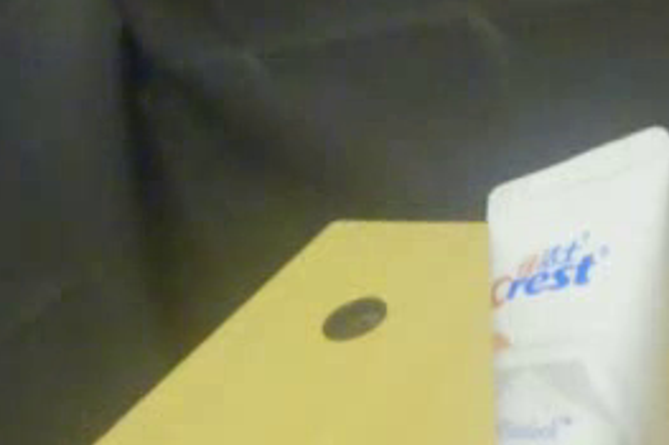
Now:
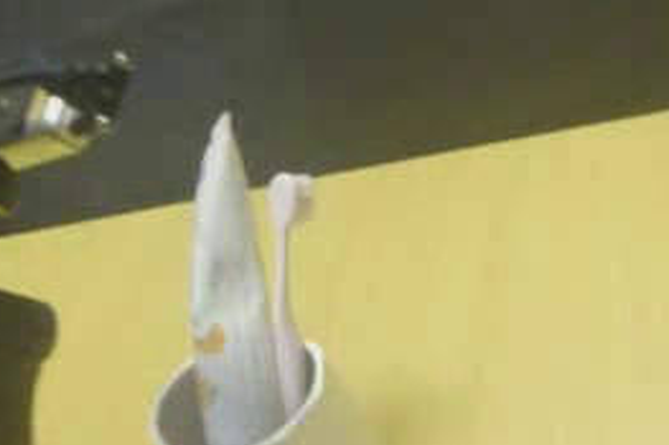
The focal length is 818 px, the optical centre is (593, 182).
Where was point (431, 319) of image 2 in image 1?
out of view
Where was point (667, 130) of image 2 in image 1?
out of view
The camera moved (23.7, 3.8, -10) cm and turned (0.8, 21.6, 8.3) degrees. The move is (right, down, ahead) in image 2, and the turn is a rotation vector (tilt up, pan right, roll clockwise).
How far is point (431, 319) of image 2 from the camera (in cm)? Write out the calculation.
Same point in image 1: out of view, so can't triangulate
Estimated depth ~ 50.0 cm
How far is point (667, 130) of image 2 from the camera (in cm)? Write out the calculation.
Same point in image 1: out of view, so can't triangulate
Estimated depth ~ 66.2 cm
